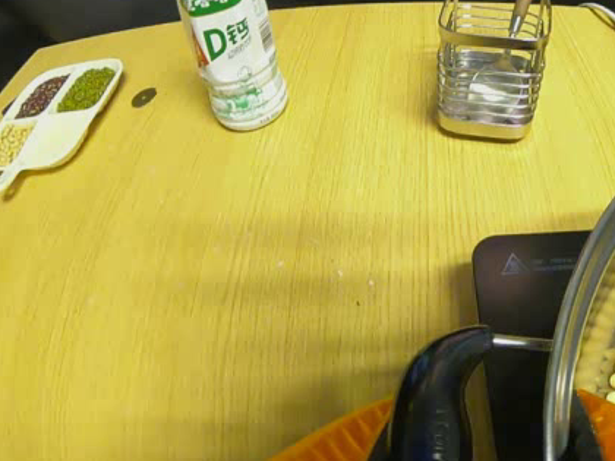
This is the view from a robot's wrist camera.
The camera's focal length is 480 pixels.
I'm trying to tell which is farther from the camera, the cooktop at pixel (520, 272) or the bottle at pixel (227, 38). bottle
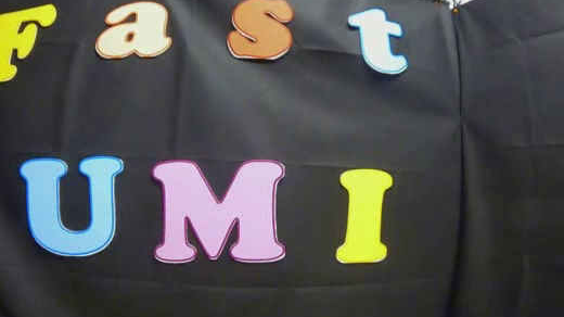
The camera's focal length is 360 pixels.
I'm trying to tell which is farther from the camera, the spot at pixel (380, 25) or the spot at pixel (84, 153). spot at pixel (380, 25)
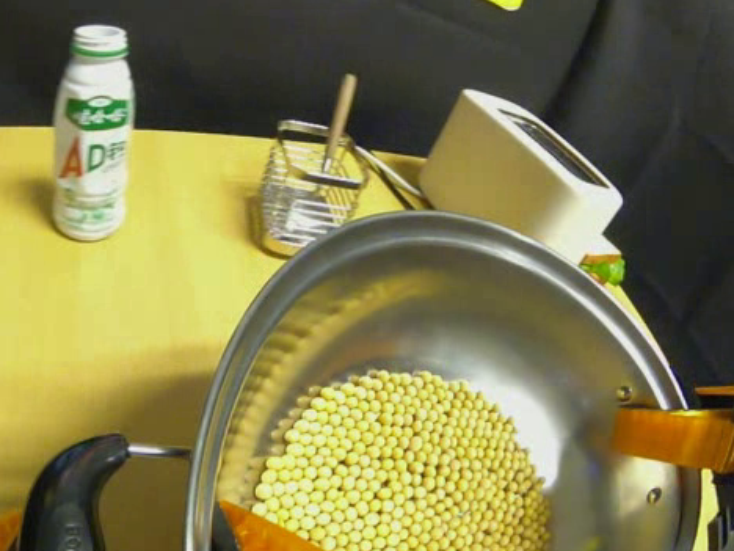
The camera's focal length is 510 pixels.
I'm trying to tell which is farther from the camera, the spot at pixel (276, 41) or the pot at pixel (449, 335). spot at pixel (276, 41)
